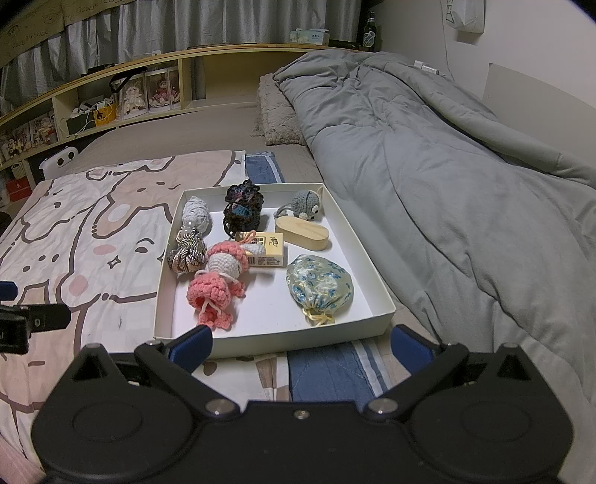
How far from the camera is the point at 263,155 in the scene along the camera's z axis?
0.706 metres

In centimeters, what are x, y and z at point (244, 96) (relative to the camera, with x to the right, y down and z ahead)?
(-30.0, -82.4, 120.8)

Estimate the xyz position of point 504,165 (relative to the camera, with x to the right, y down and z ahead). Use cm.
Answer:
(40.5, -18.8, 42.8)

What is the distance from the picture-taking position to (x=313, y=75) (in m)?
0.749

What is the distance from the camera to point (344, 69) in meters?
0.761

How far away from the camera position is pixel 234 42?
107.6cm

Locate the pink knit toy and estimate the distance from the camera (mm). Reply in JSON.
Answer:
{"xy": [216, 292], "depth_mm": 296}

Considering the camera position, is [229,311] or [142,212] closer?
[229,311]

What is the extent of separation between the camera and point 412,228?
0.402 m

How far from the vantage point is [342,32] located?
1.132 m

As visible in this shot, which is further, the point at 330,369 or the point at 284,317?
the point at 284,317

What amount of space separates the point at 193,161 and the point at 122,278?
15.84 inches

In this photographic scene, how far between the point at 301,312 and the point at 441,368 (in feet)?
0.936

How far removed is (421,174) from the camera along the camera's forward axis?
1.348 ft

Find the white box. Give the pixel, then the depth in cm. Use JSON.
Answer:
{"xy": [261, 341], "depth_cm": 27.6}

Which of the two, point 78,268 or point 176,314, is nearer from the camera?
point 176,314

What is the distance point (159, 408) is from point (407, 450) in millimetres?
53

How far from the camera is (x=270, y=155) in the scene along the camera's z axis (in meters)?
0.743

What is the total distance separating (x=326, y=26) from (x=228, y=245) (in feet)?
4.755
